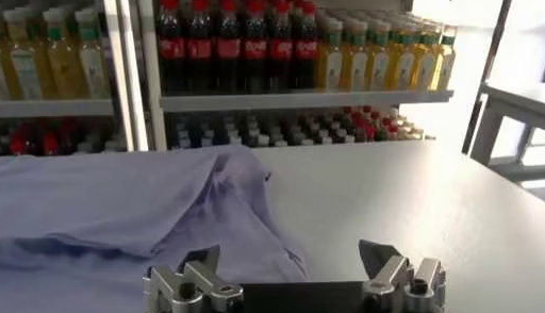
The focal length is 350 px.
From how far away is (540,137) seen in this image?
6.990ft

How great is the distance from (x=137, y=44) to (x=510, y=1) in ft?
3.070

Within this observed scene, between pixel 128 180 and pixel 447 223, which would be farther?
pixel 128 180

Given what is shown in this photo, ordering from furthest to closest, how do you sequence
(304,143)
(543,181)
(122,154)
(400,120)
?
(543,181), (400,120), (304,143), (122,154)

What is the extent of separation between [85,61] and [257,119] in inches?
21.28

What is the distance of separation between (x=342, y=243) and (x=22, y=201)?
0.299 metres

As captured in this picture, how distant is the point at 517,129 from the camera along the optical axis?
6.783 feet

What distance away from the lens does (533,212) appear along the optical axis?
352 millimetres

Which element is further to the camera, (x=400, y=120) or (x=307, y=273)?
(x=400, y=120)

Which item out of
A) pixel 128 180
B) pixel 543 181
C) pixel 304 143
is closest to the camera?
pixel 128 180

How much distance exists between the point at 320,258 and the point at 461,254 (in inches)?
4.74

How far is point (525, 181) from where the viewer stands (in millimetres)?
2101

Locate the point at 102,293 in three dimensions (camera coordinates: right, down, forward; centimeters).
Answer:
(-11.6, 9.4, 23.9)

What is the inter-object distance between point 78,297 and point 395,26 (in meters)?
1.031

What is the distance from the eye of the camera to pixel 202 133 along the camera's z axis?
113.7 centimetres

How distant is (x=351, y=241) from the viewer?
30.0 cm

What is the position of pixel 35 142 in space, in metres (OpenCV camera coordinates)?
(-0.640, -0.038, 0.970)

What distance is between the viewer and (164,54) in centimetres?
89.3

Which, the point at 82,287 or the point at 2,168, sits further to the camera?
the point at 2,168

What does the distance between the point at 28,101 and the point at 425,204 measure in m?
0.913

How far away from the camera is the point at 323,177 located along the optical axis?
403 millimetres

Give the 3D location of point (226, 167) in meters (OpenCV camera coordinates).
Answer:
(-0.054, 0.014, 0.414)

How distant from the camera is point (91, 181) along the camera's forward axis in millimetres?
374
